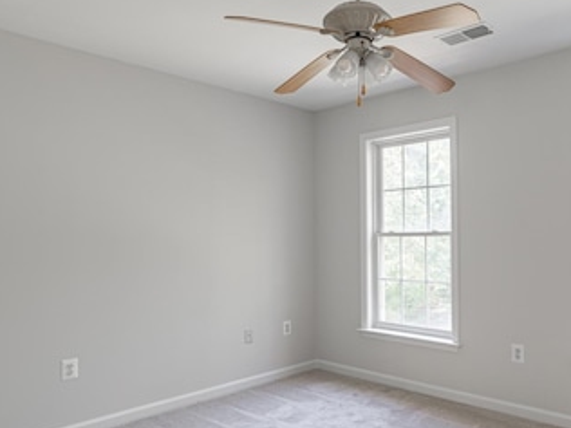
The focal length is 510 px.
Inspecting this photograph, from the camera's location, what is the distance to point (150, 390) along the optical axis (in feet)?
12.7

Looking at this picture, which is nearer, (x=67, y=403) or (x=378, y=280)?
(x=67, y=403)

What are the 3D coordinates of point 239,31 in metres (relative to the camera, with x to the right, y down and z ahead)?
(-0.24, -1.07, 3.19)

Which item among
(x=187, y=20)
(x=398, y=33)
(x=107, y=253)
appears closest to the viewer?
(x=398, y=33)

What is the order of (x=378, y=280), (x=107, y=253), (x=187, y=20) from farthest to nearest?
(x=378, y=280), (x=107, y=253), (x=187, y=20)

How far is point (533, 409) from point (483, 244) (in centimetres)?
121

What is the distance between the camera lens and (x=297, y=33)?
3145 millimetres

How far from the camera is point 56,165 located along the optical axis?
3592mm

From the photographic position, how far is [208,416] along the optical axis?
3.72 meters

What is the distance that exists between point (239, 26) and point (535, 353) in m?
2.82

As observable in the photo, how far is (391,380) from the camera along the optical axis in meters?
4.15

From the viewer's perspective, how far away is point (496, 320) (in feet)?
11.3

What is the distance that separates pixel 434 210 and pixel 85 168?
2.54 m

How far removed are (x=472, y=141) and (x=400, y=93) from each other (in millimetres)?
835

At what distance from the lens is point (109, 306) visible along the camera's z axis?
148 inches

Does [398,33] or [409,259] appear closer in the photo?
[398,33]

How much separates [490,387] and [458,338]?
1.40 feet

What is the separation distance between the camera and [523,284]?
3281mm

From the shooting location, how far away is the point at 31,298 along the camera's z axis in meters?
3.45

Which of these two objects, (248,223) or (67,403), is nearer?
(67,403)

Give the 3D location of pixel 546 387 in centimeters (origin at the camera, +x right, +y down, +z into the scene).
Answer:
(177, 118, 311)

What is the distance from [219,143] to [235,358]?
5.84 feet

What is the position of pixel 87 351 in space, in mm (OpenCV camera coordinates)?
(-1265, 927, 3642)
